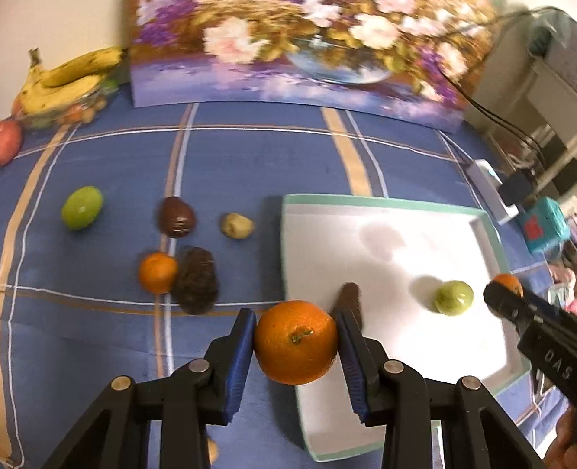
Operator: Need depth of the surface at x=199, y=135 from the camera. (in metres) Tell me briefly.
Robot: Seen from the camera, the surface at x=199, y=135 lies at a depth of 0.305 m.
Operator: Need depth of the surface at x=87, y=92 from the camera. (in metres) Tell me briefly.
Robot: Seen from the camera, the surface at x=87, y=92 lies at a depth of 0.262 m.
Operator: Need depth of the surface at x=323, y=158 from the camera. (in metres) Tell me briefly.
Robot: Seen from the camera, the surface at x=323, y=158 lies at a depth of 0.314 m.
Operator: Need depth of the surface at x=482, y=323 from the camera. (in metres) Tell me briefly.
Robot: Seen from the camera, the surface at x=482, y=323 lies at a depth of 0.244 m.
Operator: Need depth of the surface at x=349, y=467 from the camera. (in metres) Tell me briefly.
Robot: Seen from the camera, the surface at x=349, y=467 lies at a depth of 0.156 m.
Operator: Need depth of the surface at x=209, y=341 from the camera. (in metres) Tell me briefly.
Robot: Seen from the camera, the surface at x=209, y=341 lies at a depth of 0.198 m.
Operator: What depth does the camera see the surface at x=202, y=279 at (metres)? Tell me briefly.
Robot: Relative to the camera, the surface at x=202, y=279 sits at a depth of 0.197 m.
